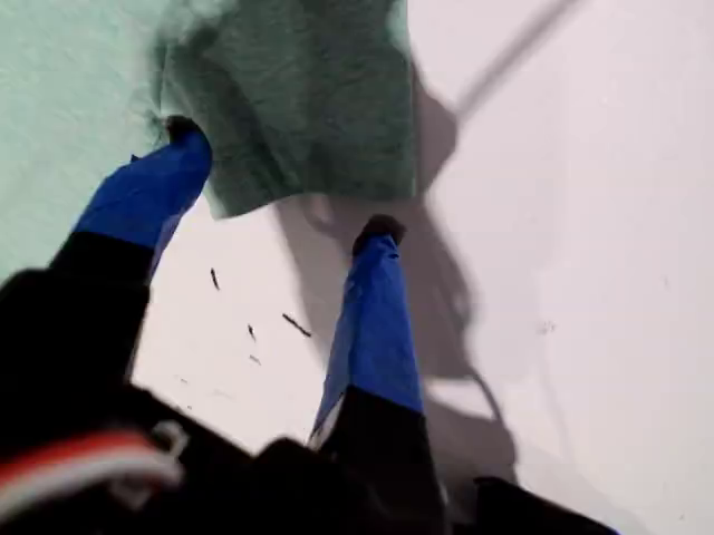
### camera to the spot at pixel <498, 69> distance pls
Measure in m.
0.136 metres

